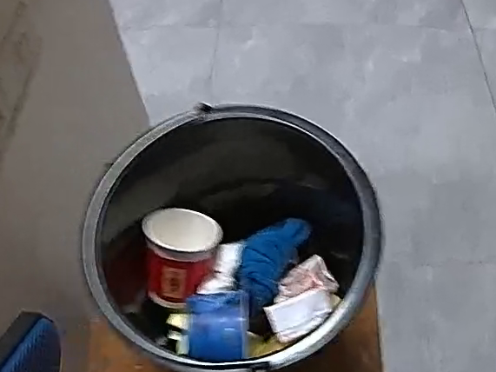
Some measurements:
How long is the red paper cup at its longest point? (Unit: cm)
9.7

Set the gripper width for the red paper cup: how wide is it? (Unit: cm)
6.3

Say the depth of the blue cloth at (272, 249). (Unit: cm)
51.4

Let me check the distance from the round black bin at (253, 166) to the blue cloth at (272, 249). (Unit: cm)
8.3

